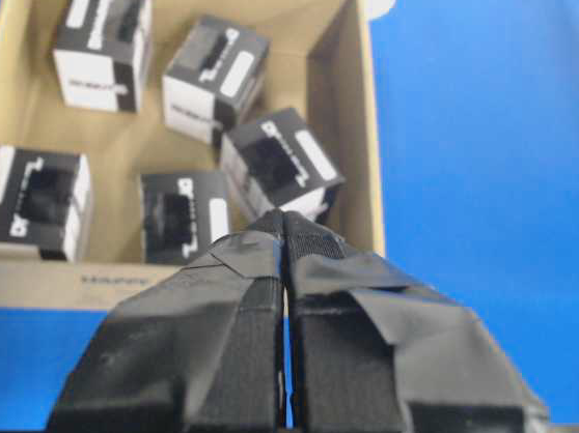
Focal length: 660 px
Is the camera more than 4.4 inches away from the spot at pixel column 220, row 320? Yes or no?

No.

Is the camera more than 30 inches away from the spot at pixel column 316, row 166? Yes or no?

No.

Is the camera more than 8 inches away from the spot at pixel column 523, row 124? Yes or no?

Yes.

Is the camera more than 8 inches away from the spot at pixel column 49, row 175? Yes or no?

Yes.

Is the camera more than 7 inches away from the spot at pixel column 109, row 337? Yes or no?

No.

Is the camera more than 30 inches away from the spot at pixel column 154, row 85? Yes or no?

No.

